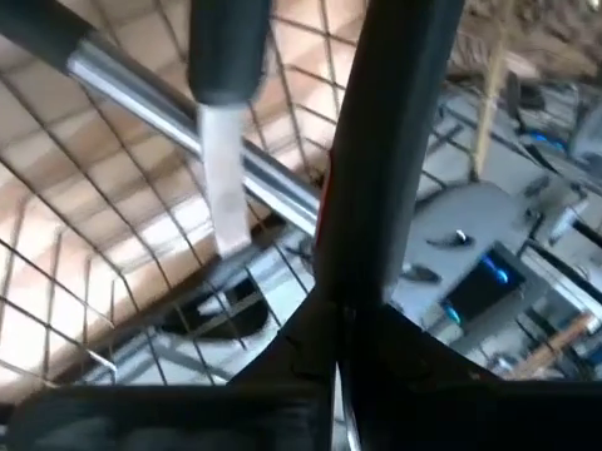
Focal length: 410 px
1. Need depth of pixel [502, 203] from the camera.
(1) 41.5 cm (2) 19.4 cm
2
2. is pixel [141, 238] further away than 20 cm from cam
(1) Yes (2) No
1
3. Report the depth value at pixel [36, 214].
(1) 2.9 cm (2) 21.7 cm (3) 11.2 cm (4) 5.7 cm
2
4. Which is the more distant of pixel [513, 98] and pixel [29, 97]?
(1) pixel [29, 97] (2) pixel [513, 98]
2
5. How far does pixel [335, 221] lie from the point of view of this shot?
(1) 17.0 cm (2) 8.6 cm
2
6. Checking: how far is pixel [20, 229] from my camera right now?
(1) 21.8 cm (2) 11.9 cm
1
